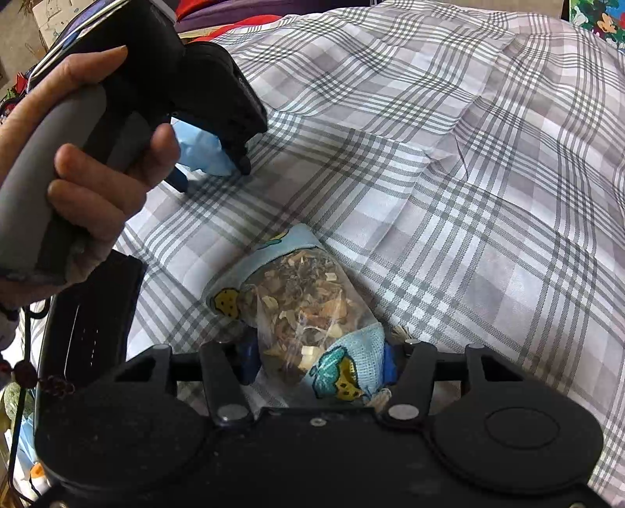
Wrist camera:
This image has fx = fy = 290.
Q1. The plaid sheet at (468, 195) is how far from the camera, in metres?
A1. 0.183 m

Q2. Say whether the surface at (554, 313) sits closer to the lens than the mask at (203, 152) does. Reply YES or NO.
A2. YES

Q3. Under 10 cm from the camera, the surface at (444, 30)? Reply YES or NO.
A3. NO

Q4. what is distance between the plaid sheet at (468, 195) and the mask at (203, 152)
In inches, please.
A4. 7.9 in

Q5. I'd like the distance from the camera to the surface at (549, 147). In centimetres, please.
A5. 22.5 cm

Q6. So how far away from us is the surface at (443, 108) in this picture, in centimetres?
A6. 25.5 cm

